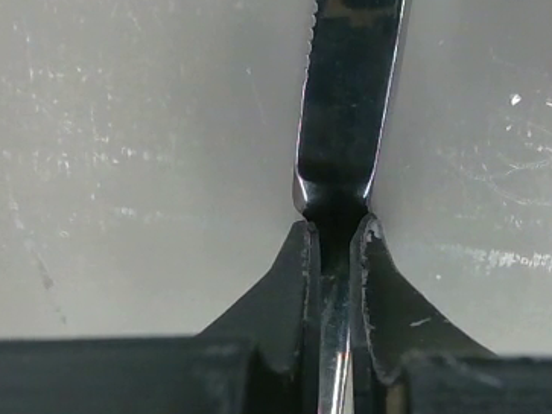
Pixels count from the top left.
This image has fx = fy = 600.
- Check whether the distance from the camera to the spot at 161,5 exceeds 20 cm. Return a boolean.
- False
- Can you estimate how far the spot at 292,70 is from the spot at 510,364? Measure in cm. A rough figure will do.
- ~11 cm.
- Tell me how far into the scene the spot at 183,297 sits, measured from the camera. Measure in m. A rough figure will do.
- ~0.17 m.
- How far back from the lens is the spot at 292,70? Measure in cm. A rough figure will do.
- ~14 cm.
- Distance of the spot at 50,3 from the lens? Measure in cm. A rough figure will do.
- ~14 cm.
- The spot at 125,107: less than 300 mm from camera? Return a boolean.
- True
